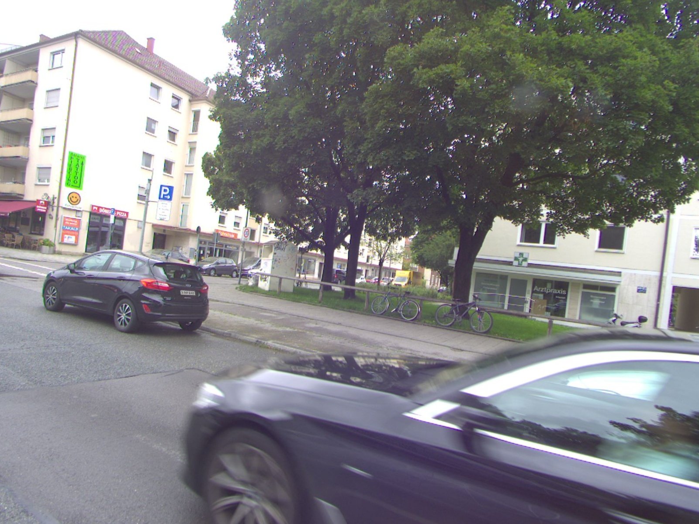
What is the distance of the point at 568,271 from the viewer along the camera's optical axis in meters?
24.5

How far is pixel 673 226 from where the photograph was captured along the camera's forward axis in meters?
23.2

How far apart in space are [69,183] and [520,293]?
1220 inches

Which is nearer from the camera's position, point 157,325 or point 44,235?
point 157,325

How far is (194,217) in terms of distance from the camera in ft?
123

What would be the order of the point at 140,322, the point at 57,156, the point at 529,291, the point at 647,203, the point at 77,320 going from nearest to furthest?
the point at 140,322 < the point at 77,320 < the point at 647,203 < the point at 529,291 < the point at 57,156

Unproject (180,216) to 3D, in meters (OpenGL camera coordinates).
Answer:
(-15.09, 3.86, -38.06)

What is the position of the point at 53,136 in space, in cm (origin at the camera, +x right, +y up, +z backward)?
(-2145, 873, -3079)

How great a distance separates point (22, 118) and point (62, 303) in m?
31.6

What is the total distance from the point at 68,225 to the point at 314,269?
31241mm

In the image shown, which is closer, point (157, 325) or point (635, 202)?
point (157, 325)

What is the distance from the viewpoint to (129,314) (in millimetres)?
7732

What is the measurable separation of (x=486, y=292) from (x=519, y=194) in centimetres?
1612

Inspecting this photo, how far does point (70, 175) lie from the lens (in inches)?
1175

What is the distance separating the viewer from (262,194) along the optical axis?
1873cm

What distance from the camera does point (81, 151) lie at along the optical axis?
30370 mm

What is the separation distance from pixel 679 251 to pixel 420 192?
1854 centimetres

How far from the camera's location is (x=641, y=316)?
23.0m

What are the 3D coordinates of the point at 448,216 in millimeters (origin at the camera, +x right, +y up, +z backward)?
(2885, 1259, -12701)

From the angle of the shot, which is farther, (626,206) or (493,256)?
(493,256)

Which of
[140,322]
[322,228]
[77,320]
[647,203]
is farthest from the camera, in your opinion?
[322,228]

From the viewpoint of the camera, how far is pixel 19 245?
96.3 feet

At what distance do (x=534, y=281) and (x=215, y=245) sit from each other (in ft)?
90.4
